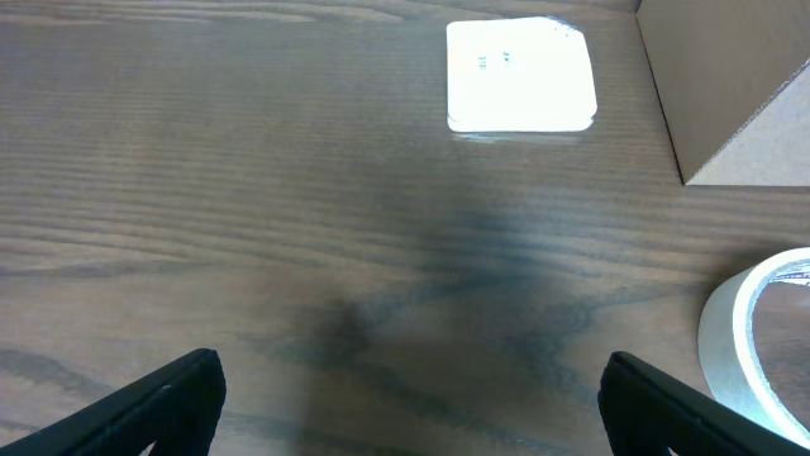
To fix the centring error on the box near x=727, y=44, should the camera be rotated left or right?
right
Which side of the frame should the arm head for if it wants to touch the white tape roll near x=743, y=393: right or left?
right
